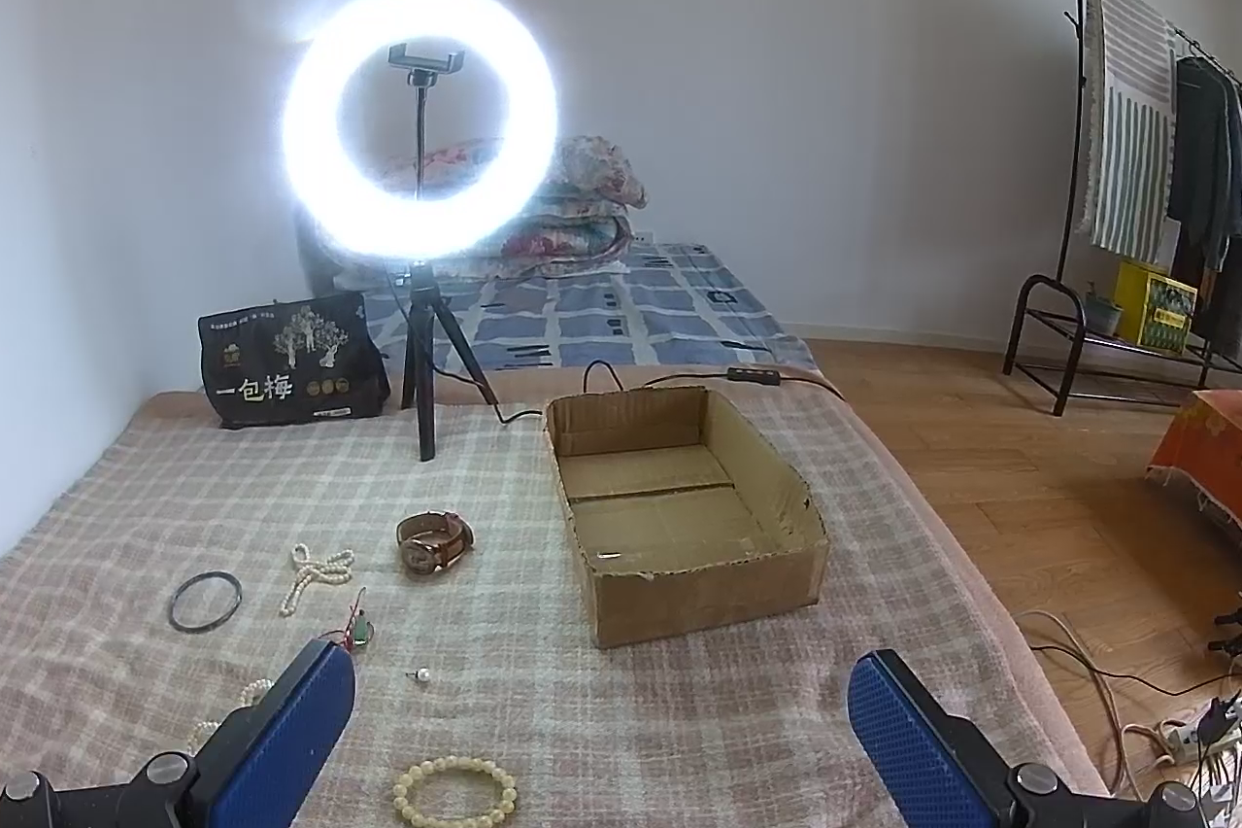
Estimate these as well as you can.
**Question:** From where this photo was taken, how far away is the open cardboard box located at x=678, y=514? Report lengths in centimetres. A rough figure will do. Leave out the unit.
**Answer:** 50

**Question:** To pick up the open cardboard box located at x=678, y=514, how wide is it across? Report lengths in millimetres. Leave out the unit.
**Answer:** 191

